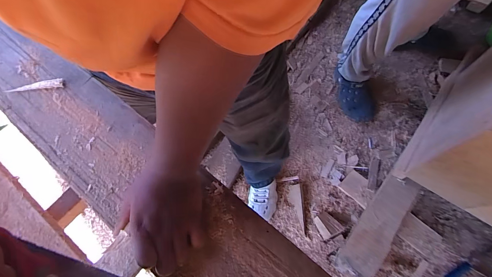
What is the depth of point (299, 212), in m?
1.075
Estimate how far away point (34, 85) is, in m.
0.487
